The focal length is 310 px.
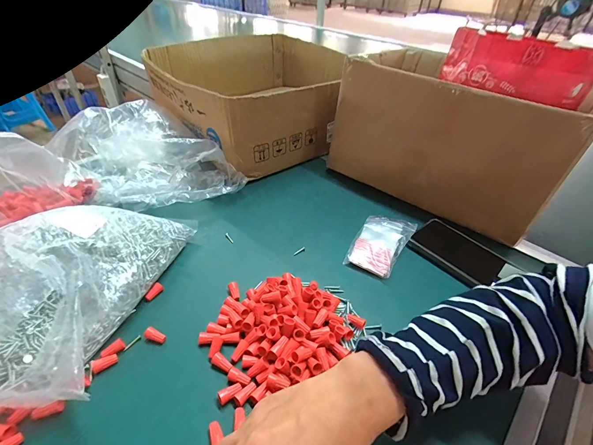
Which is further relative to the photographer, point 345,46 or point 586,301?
point 345,46

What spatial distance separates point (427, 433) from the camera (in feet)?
0.918

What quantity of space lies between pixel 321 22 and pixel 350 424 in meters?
1.940

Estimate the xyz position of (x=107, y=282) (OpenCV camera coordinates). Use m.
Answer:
(-0.206, 0.066, 0.339)

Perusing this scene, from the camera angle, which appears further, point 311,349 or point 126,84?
point 126,84

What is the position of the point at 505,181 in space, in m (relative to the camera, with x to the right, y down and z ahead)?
(0.405, -0.079, 0.600)

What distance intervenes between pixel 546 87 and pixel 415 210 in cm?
24.3

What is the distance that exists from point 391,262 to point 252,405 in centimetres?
25.2

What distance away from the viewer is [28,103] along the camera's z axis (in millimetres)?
2140

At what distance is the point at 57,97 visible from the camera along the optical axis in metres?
1.970

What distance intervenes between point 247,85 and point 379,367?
0.860 metres

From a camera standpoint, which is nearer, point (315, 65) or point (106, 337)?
point (106, 337)

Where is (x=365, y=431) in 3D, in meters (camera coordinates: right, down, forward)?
(0.046, 0.140, 0.209)

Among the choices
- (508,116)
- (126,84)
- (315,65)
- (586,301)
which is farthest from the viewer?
(126,84)

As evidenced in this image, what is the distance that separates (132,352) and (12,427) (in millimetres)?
102

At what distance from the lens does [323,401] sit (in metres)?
0.216

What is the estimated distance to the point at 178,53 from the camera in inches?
29.00

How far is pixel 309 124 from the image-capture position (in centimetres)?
59.2

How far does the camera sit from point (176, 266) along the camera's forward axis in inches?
16.71

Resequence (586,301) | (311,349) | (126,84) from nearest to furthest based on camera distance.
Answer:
(586,301) < (311,349) < (126,84)

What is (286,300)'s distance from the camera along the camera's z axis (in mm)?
361

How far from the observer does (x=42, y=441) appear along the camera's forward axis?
26.5 centimetres

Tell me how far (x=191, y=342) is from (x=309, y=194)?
1.057ft
